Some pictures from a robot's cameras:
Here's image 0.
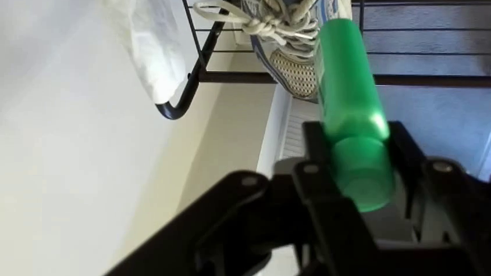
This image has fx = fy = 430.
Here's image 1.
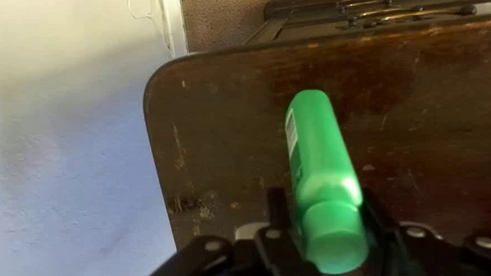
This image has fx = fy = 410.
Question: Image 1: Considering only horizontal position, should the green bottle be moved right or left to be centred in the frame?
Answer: Left.

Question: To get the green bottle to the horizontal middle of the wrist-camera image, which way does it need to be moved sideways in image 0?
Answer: Left.

